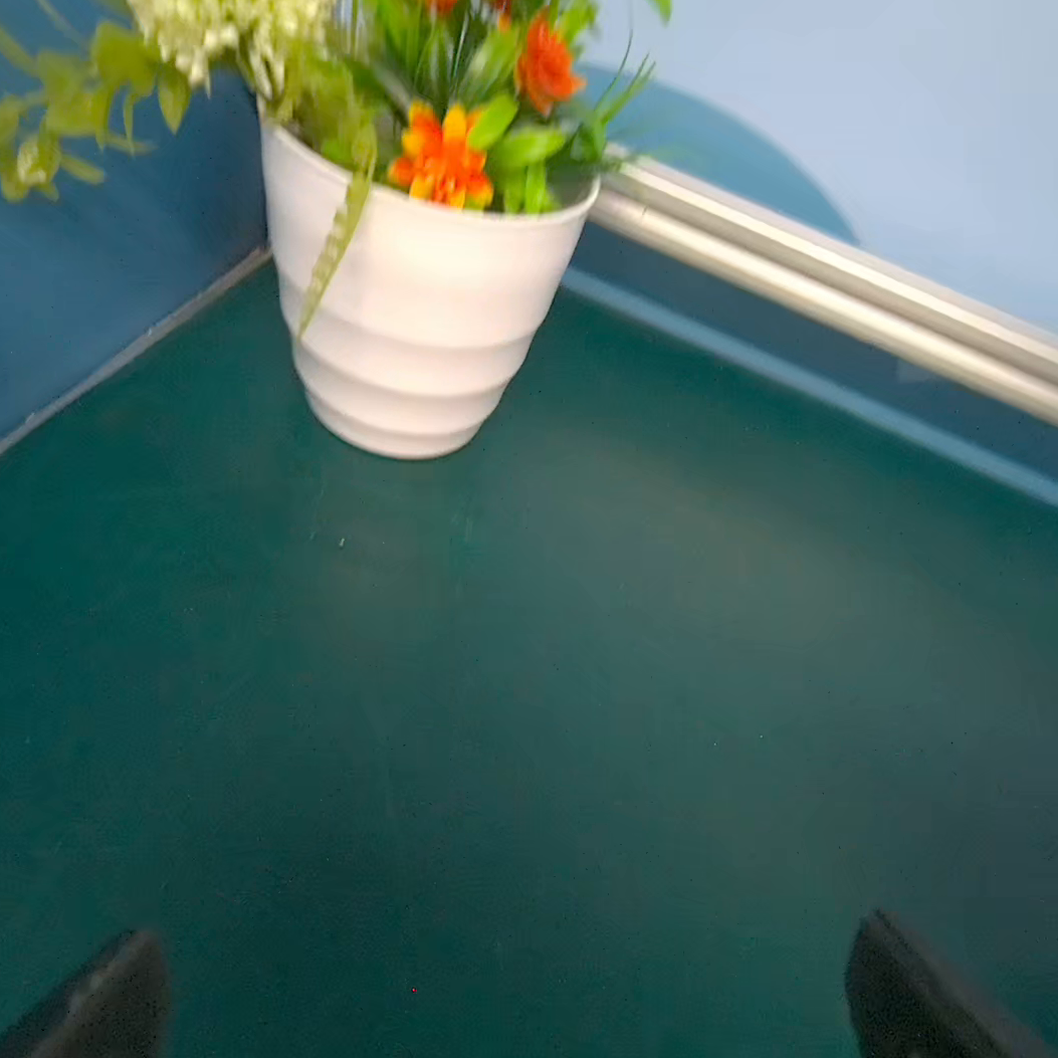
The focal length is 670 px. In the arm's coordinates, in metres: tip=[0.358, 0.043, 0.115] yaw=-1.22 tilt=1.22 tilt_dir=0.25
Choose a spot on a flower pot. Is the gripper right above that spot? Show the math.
Flower pot: at (420, 320)
Where the gripper would land: (395, 1040)
Offset right in the image ≈ -0.022 m, after correcting for the viewing angle (in raw pixels, the point is right of the landing spot)
Offset up in the image ≈ 0.174 m
Image right, in the arm's axes = (cos(yaw), sin(yaw)) = (cos(-1.22), sin(-1.22)) = (0.344, -0.939)
Image up, in the arm's axes = (-sin(yaw), cos(yaw)) = (0.939, 0.344)
Move = offset right × image right + offset up × image up = -0.022 × (0.344, -0.939) + 0.174 × (0.939, 0.344) = (0.156, 0.081) m
New position = tip + move = (0.358, 0.043) + (0.156, 0.081) = (0.514, 0.124) m
Distance to move = √(0.156² + 0.081²) = 0.176 m
Lined up (within 0.02 m)? 0.176 ≥ 0.02, so no
